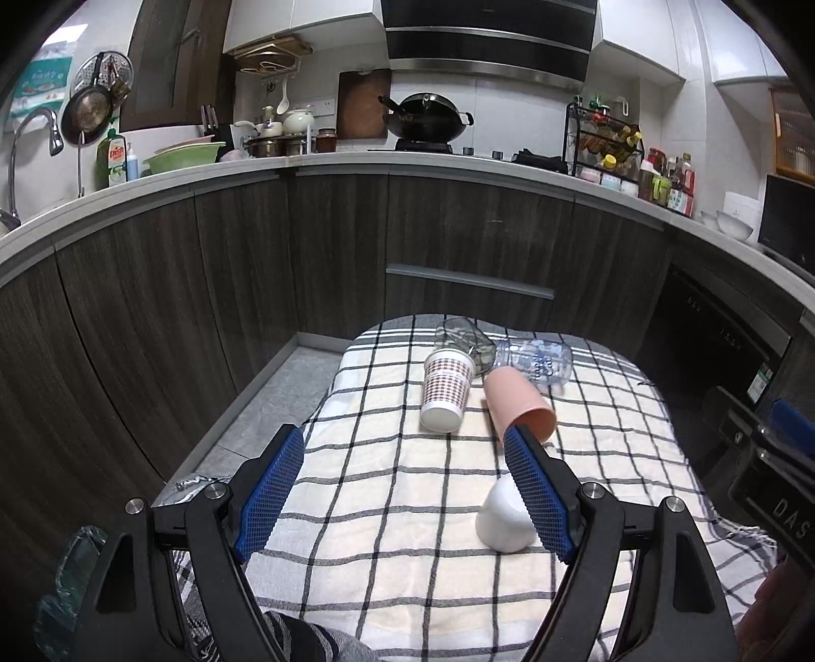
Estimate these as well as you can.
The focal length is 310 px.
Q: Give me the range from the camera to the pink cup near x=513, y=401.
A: It's about 34.6 centimeters away.
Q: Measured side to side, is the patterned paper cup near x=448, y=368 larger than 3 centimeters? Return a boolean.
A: true
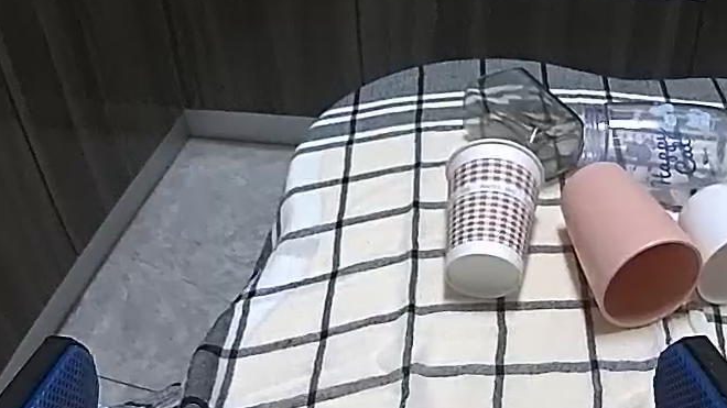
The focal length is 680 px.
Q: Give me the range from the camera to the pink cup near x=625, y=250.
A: It's about 38.4 centimeters away.
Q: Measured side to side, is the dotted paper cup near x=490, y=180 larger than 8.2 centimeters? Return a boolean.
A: false
